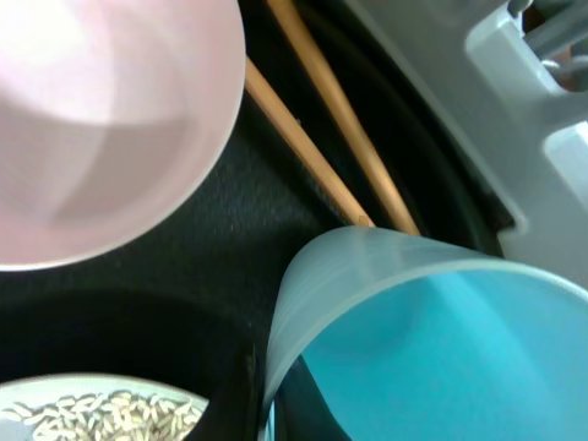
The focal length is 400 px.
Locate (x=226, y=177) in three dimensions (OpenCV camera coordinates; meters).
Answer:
(-0.028, -0.018, 0.164)

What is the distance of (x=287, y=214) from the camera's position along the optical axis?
170 mm

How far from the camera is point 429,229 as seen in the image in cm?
18.4

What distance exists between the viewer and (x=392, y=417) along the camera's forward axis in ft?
0.44

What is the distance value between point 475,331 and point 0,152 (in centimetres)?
17.7

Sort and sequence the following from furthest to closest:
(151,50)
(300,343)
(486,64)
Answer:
(151,50), (486,64), (300,343)

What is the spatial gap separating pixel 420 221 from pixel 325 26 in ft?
0.30

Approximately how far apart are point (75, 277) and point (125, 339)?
0.101 ft

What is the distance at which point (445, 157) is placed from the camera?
0.16 metres

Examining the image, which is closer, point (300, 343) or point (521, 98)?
point (300, 343)

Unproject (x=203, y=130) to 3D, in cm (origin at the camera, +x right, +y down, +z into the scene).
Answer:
(-2.8, -2.8, 12.3)

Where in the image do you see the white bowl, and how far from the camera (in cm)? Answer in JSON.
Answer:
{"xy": [38, 123], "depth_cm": 14.3}

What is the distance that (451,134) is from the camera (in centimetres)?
15.3

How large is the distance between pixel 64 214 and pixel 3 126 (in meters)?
0.04

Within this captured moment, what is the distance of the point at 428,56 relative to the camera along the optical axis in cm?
13.8

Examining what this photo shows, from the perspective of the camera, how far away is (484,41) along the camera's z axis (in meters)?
0.12

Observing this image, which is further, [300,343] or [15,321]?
[15,321]

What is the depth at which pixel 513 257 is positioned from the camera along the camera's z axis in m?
0.17
